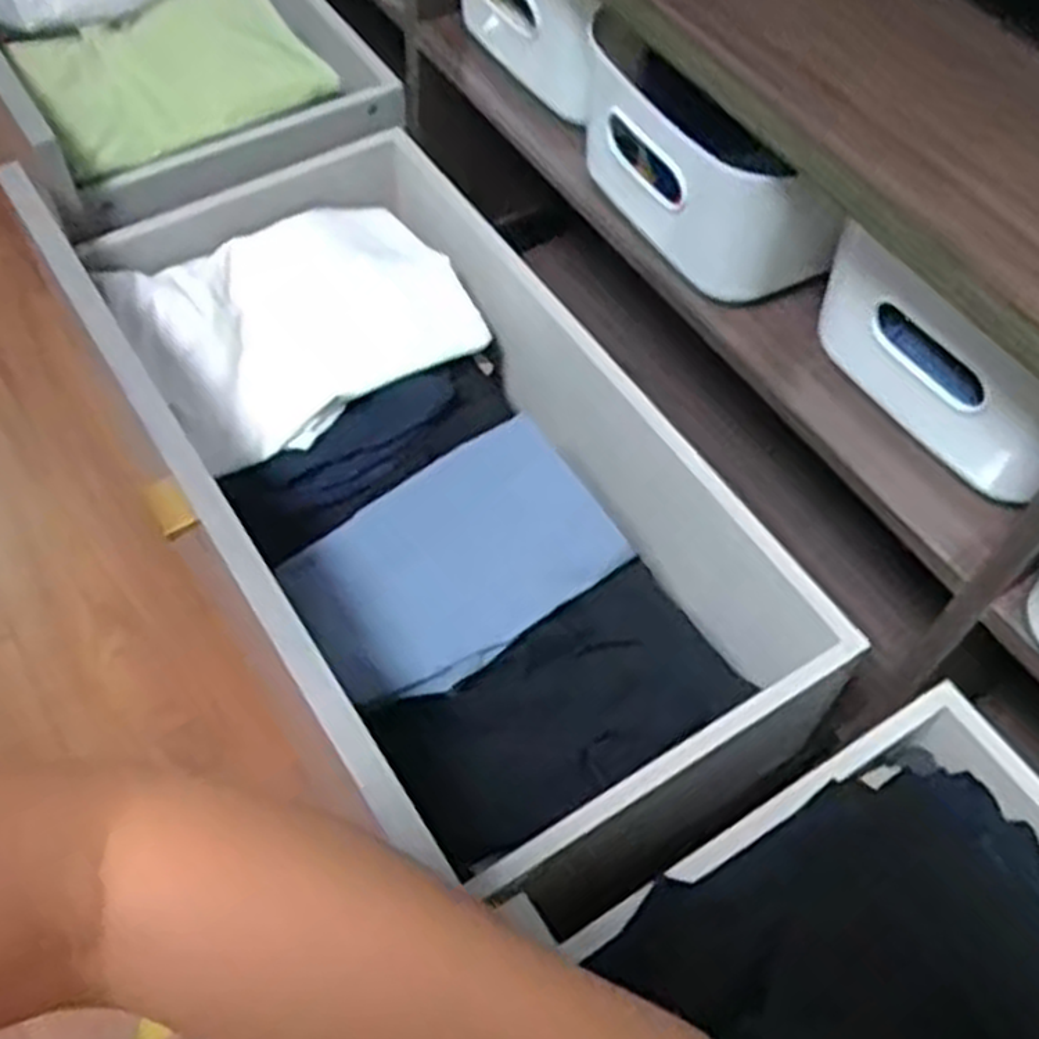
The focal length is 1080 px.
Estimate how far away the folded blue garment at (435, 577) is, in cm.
77.9
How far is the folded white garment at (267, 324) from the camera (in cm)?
88.8
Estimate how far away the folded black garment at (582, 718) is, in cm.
73.5
